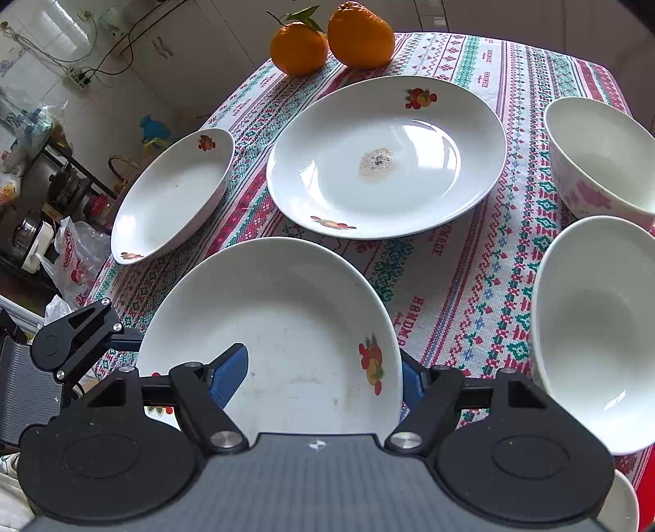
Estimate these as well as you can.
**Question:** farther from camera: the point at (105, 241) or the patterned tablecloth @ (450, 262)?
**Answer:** the point at (105, 241)

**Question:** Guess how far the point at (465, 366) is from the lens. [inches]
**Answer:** 5.8 in

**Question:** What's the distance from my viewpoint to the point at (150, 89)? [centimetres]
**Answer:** 141.4 cm

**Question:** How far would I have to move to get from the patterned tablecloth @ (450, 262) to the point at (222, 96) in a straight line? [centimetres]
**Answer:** 163.8 cm

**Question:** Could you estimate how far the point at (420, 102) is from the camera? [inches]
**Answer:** 9.0 in

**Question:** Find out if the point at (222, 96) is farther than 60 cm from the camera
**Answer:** yes

